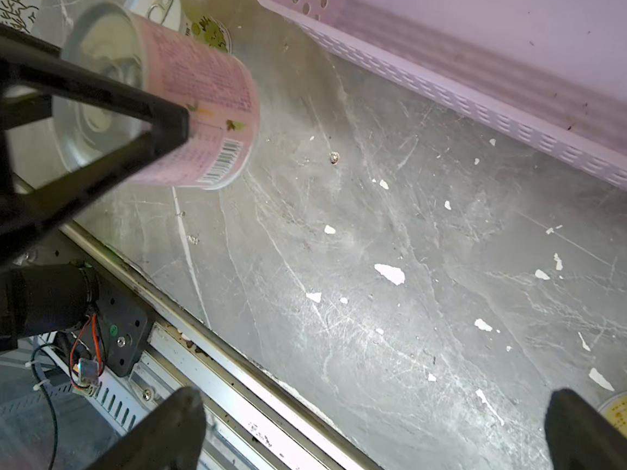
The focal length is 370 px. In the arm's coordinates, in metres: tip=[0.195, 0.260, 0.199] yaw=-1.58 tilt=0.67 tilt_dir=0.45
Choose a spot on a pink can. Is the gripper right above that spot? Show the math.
Pink can: at (119, 45)
Going straight down, the gripper lands at: (453, 303)
Gap right in the image: about -0.119 m
Gap up in the image: about 0.119 m
Image right, in the arm's axes = (cos(yaw), sin(yaw)) = (cos(-1.58), sin(-1.58)) = (-0.009, -1.000)
Image up, in the arm's axes = (-sin(yaw), cos(yaw)) = (1.000, -0.009)
Move = gap right * image right + gap up * image up = -0.119 * (-0.009, -1.000) + 0.119 * (1.000, -0.009) = (0.120, 0.118) m
Target = tip + move = (0.195, 0.260) + (0.120, 0.118) = (0.315, 0.378) m
Distance to move = sqrt(0.120^2 + 0.118^2) = 0.168 m
Lined up (within 0.02 m)? 0.168 >= 0.02, so no
